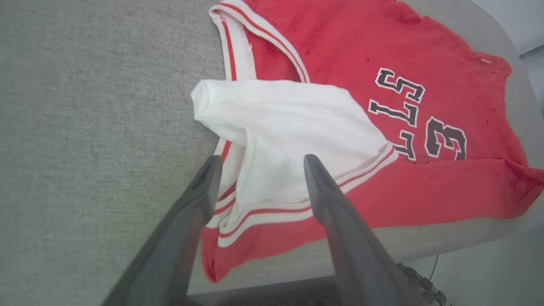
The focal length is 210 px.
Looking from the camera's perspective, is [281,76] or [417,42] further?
[417,42]

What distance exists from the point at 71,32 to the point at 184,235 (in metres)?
0.150

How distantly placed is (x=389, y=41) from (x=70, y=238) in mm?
319

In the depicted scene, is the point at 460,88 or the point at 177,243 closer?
the point at 177,243

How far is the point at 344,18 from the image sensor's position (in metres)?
0.213

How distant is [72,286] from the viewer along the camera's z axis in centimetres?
10.9

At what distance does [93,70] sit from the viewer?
12.5 cm

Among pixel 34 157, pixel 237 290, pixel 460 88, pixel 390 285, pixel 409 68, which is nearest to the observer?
pixel 390 285

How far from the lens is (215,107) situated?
0.136 m

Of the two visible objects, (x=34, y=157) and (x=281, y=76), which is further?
(x=281, y=76)

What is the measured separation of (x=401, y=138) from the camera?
20.9 cm

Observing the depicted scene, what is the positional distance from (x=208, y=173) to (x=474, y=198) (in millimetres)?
309

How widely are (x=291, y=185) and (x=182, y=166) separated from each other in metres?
0.073

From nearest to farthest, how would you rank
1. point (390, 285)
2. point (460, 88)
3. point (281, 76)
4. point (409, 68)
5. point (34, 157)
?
point (390, 285)
point (34, 157)
point (281, 76)
point (409, 68)
point (460, 88)

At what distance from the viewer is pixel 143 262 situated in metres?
0.057

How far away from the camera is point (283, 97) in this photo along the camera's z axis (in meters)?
0.148

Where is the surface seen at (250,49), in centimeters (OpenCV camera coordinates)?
(-1.5, -7.4, 16.2)

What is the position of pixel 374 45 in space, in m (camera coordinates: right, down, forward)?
(0.111, -0.105, 0.219)

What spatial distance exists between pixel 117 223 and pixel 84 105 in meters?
0.073

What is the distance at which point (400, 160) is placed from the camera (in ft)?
0.648

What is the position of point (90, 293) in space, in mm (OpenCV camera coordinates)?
(-101, 84, 111)

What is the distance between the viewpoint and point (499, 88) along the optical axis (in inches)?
12.31
